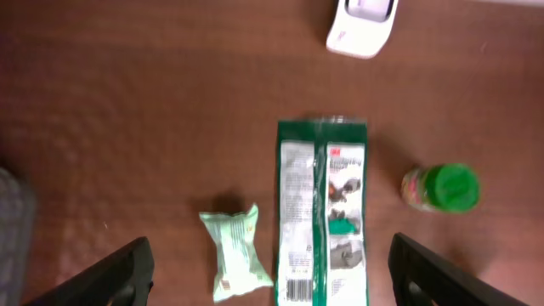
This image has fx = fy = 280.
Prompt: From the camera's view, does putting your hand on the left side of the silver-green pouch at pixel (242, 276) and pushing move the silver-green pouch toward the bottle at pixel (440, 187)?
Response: yes

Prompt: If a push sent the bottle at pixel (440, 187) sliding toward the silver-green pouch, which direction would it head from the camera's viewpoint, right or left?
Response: left

